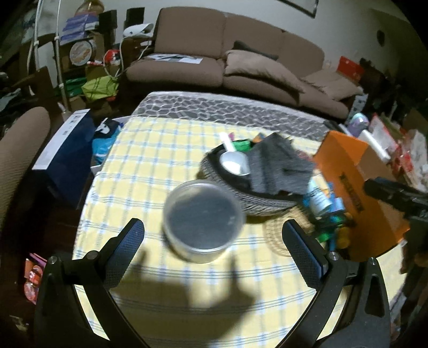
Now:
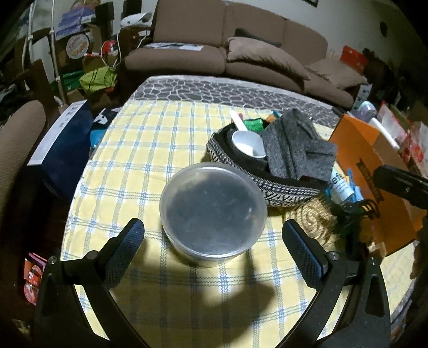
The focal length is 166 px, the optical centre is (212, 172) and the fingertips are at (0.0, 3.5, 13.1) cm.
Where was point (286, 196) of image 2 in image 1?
[264, 207]
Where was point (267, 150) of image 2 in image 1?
[250, 168]
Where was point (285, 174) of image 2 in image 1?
[264, 189]
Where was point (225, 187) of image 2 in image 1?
[214, 199]
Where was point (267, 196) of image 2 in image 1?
[247, 207]
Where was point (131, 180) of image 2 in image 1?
[136, 190]
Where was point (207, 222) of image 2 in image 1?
[200, 226]
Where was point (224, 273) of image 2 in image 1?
[212, 268]
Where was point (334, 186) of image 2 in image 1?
[311, 199]
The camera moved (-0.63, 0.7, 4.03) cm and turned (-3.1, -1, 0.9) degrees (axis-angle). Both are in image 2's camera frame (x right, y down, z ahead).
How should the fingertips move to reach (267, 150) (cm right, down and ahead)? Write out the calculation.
Same point in image 1: (250, 168)
Lens distortion: too large to triangulate
Depth ≈ 17.8 cm
Right of the camera ≈ 6.1 cm
Down from the camera ≈ -2.5 cm
From the fingertips = (right, down, depth) - fingertips = (6.1, -2.5, 17.8) - (0.0, 3.5, 13.1) = (6.1, -6.0, 4.7) cm
If I closed now, would that point be between the fingertips? no
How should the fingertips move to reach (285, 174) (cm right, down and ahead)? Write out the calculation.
Same point in image 1: (264, 189)
Lens distortion: too large to triangulate
Depth ≈ 16.6 cm
Right of the camera ≈ 7.8 cm
Down from the camera ≈ 0.2 cm
From the fingertips = (right, down, depth) - fingertips = (7.8, 0.2, 16.6) - (0.0, 3.5, 13.1) = (7.8, -3.3, 3.5) cm
If I closed now, would that point be between the fingertips? no
